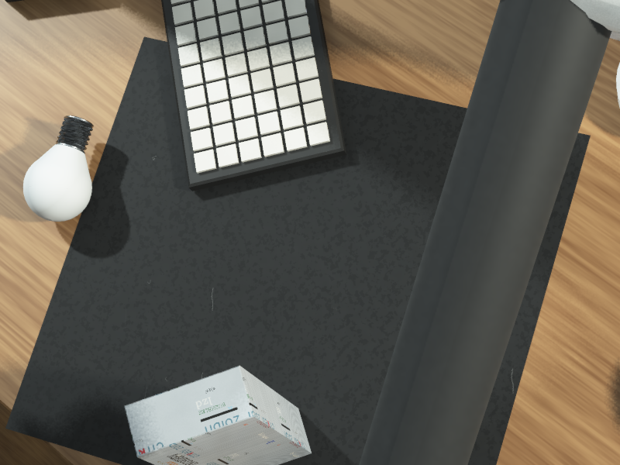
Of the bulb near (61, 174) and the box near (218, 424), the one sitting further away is the bulb.
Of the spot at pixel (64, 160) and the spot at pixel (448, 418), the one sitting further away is the spot at pixel (64, 160).
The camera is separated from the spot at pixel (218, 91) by 1.3 m.
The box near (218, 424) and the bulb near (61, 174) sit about 0.3 m from each other.
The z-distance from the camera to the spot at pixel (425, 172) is 1.2 m.
